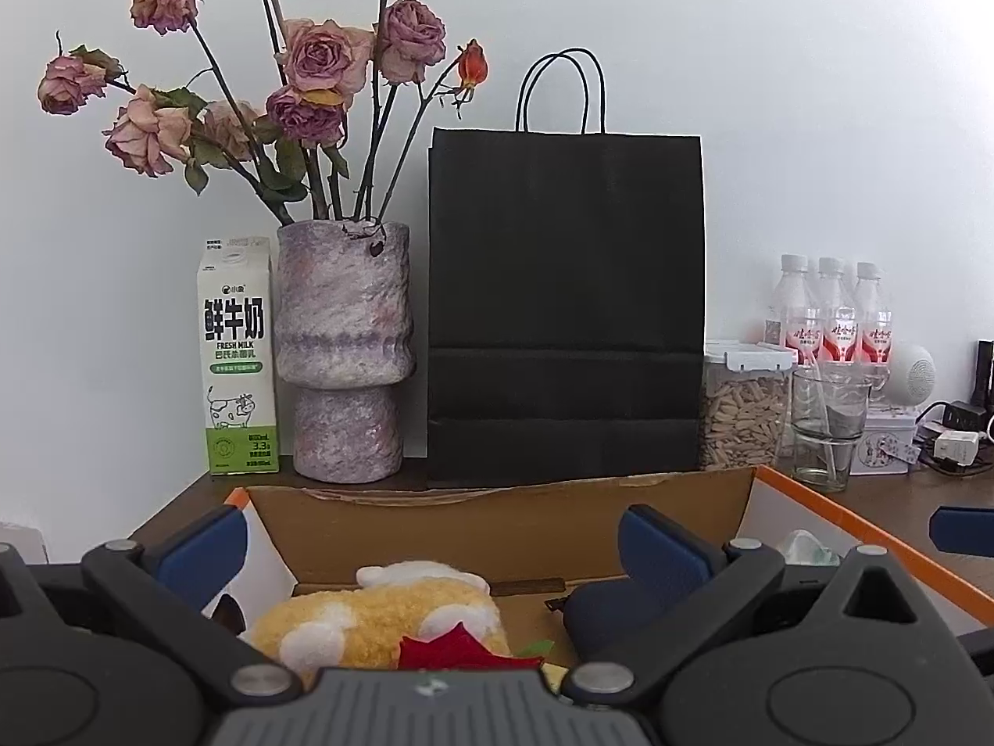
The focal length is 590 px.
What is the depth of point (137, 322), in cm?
63.9
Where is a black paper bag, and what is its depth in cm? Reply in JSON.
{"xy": [563, 312], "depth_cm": 50.6}
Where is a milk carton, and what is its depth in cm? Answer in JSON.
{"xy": [239, 359], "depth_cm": 54.0}
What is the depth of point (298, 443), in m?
0.553
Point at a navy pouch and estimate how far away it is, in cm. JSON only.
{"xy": [594, 613], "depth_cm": 26.1}
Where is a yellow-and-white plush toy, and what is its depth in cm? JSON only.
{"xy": [391, 613], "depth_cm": 20.0}
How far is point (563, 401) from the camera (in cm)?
51.3
